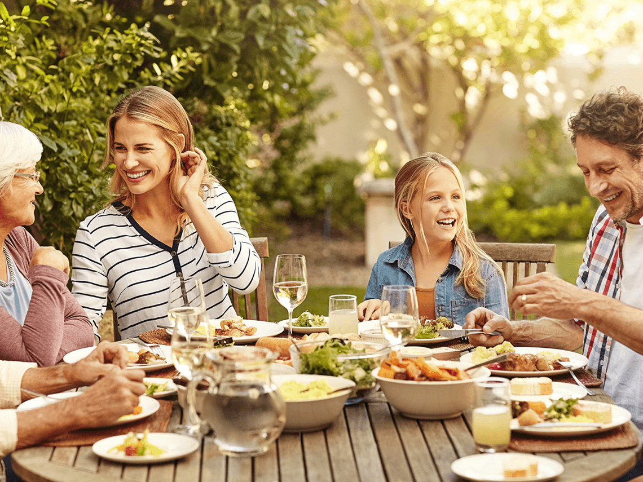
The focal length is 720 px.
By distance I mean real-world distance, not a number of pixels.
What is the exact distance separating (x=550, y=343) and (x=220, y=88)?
2937 millimetres

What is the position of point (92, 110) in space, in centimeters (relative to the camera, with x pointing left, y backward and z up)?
(131, -410, 75)

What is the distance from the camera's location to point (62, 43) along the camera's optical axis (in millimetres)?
4446

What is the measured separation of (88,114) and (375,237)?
553 centimetres

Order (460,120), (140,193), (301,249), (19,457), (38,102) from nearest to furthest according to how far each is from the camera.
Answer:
1. (19,457)
2. (140,193)
3. (38,102)
4. (301,249)
5. (460,120)

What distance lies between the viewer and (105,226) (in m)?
3.01

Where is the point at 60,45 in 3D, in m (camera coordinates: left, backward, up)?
(1.63, -4.46, 1.22)

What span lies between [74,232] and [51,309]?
162 centimetres

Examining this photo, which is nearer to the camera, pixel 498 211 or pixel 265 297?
pixel 265 297

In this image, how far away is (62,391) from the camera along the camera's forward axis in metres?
2.02

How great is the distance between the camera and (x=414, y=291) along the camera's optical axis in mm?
1979

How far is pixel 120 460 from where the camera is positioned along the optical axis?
1523mm

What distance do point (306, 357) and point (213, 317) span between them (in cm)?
137

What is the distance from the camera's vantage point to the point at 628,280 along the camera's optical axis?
258cm

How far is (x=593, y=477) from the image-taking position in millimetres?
1464

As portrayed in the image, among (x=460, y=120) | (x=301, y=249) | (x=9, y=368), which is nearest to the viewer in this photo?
(x=9, y=368)

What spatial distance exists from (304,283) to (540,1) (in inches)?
353

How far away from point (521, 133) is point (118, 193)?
978 centimetres

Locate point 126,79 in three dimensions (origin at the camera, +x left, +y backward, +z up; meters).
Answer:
(1.11, -4.08, 0.92)

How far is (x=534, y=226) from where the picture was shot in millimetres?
9974

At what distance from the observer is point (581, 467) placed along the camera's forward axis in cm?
152

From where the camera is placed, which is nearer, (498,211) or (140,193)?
(140,193)

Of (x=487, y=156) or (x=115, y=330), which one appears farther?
(x=487, y=156)
